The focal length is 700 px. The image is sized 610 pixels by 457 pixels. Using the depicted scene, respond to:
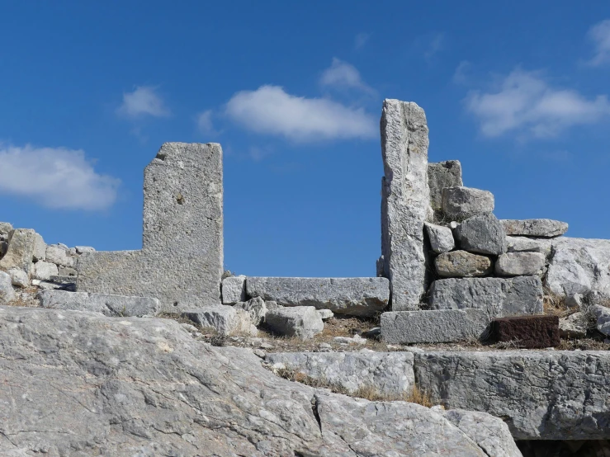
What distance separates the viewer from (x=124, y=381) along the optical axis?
4211 mm

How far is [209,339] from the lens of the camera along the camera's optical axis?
20.4 feet

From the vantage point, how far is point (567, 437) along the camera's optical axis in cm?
626

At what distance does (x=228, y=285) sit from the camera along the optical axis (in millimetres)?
8352

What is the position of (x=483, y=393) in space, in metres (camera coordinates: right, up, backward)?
(1.59, -1.47, -6.20)

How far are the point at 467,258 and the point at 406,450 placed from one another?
173 inches

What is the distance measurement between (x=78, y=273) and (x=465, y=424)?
5531 millimetres

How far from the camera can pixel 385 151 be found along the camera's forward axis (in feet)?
28.3

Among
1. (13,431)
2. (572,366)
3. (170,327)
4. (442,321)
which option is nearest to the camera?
(13,431)

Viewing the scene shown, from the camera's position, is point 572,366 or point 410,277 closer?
point 572,366

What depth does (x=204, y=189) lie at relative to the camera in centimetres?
851

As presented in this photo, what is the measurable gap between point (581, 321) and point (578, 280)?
103 cm

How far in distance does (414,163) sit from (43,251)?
664cm

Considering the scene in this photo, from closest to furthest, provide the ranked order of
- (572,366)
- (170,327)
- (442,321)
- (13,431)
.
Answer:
(13,431) < (170,327) < (572,366) < (442,321)

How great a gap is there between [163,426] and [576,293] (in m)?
6.12

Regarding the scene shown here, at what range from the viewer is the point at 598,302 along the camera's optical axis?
27.3ft

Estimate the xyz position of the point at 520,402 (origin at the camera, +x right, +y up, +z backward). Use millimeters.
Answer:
(1914, -1544, -6191)

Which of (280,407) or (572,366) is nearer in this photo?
(280,407)

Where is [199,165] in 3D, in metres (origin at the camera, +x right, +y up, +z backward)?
(-1.30, 0.78, -8.56)

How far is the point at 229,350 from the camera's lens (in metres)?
5.06

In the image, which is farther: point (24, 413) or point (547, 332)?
point (547, 332)

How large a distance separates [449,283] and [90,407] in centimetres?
511

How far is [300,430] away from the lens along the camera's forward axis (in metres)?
4.25
